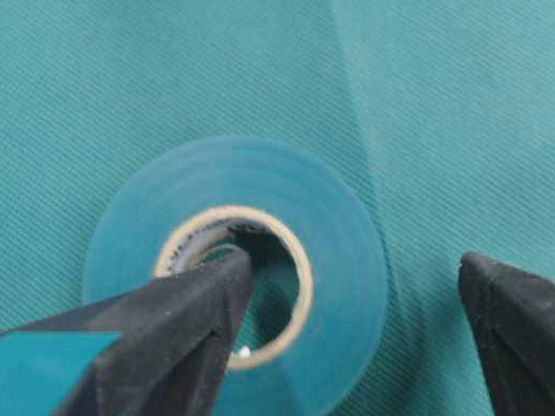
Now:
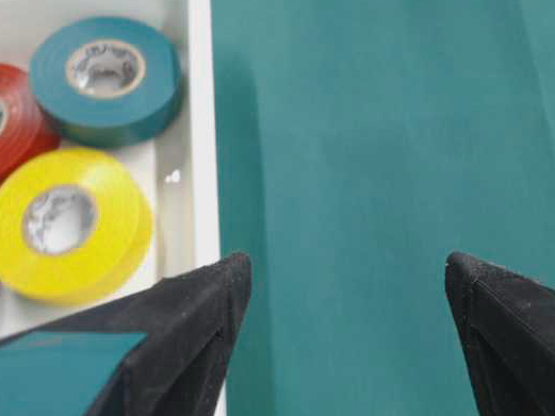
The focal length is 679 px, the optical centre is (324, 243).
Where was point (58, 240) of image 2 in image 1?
out of view
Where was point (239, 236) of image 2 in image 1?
out of view
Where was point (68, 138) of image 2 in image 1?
out of view
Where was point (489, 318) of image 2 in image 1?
on the gripper
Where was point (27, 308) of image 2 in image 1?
out of view
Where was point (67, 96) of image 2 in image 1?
out of view
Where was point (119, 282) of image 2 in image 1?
out of view
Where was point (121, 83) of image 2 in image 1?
out of view
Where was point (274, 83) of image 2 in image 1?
out of view
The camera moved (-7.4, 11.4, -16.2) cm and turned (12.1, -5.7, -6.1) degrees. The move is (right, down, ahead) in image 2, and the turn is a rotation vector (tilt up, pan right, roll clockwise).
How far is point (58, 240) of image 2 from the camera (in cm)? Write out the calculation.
Match in image 1: out of view, so can't triangulate
Estimated depth ≈ 32.3 cm
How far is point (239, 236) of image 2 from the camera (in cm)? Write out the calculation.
Match in image 1: out of view, so can't triangulate
Estimated depth ≈ 31.9 cm
